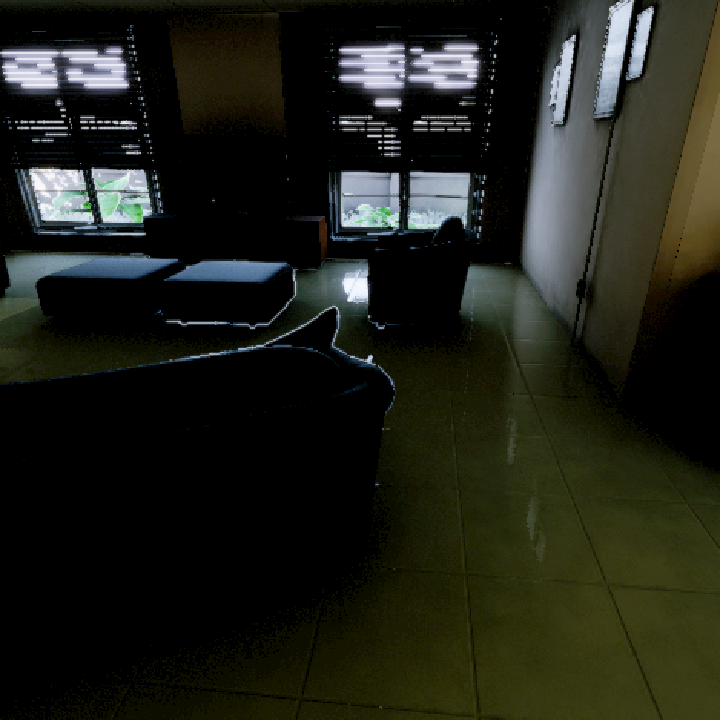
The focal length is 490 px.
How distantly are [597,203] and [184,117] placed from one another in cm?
519

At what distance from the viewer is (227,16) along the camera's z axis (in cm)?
584

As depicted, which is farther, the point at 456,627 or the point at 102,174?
the point at 102,174

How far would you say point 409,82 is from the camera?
5869 millimetres

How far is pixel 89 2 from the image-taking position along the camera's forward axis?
553cm

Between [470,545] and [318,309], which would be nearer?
[470,545]

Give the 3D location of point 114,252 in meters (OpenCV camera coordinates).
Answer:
(-3.51, -1.53, 7.27)

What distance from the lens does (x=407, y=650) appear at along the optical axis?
1504 millimetres

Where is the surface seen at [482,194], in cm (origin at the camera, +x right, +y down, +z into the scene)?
(158, -210, 627)

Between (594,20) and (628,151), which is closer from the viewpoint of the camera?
(628,151)

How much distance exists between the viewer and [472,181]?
6.28 metres

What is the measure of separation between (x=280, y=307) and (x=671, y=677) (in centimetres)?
379

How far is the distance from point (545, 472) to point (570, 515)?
305mm

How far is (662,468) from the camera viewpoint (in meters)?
2.34

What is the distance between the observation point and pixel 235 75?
19.9 ft

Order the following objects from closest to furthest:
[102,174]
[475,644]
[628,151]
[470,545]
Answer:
[475,644]
[470,545]
[628,151]
[102,174]

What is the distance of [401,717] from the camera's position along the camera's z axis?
4.33 ft

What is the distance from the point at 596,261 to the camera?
3.50m

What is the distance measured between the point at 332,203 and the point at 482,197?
6.41 ft

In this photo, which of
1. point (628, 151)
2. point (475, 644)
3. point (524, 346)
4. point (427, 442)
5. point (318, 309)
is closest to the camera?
point (475, 644)

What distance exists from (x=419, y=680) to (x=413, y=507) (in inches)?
30.3

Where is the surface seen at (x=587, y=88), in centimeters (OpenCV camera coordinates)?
(183, -217, 394)

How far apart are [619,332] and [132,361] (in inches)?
131
